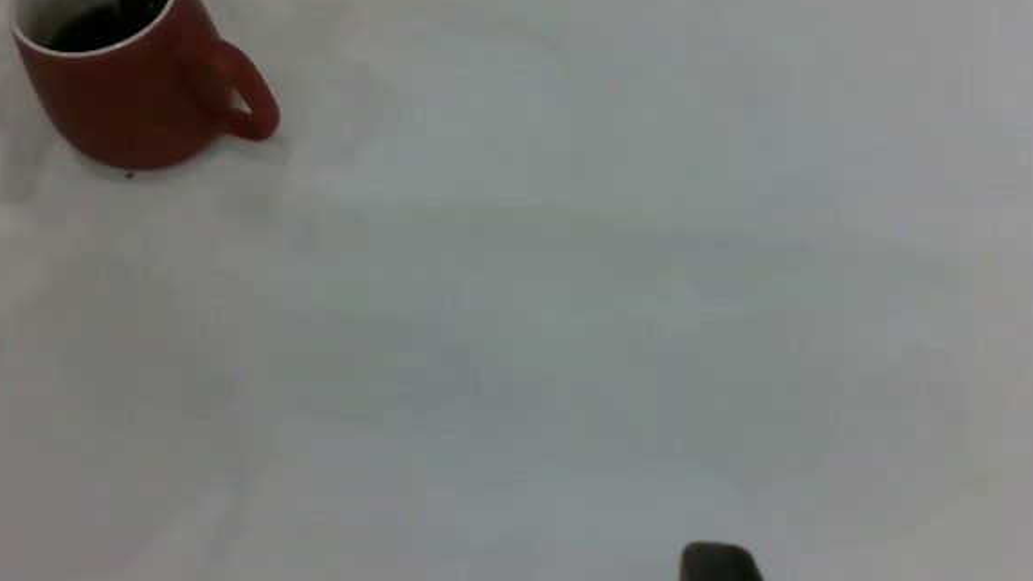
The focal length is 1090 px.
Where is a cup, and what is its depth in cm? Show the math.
Pixel: (137, 83)
Edge pixels: (45, 111), (210, 18)
Apparent span = √((210 − 45)² + (111 − 18)²) = 189 px
True span ≈ 9.5 cm
Distance = focal length × true span / apparent span = 1090 × 9.5 / 189 = 54.8 cm
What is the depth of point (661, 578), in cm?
46.7
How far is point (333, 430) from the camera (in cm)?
50.2
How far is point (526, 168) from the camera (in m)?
0.572
